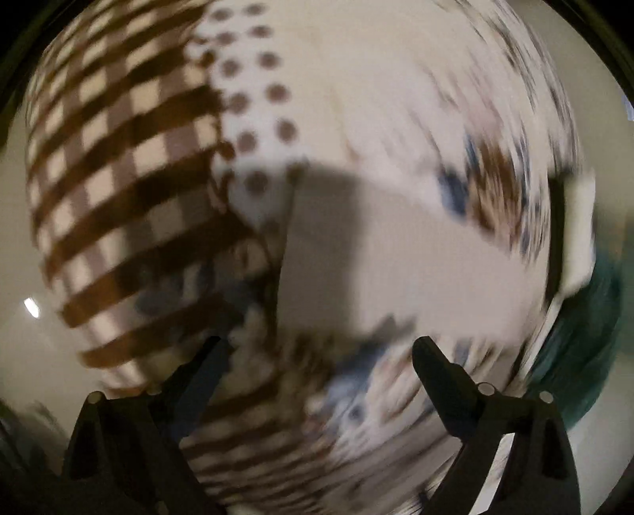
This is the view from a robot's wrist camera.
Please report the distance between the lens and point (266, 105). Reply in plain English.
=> Its depth is about 7.8 cm.
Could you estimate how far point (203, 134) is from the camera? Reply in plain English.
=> It's 7.3 cm away.
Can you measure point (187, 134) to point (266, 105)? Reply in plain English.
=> The distance is about 3.2 cm.
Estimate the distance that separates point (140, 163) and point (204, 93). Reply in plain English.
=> Approximately 3.6 cm.
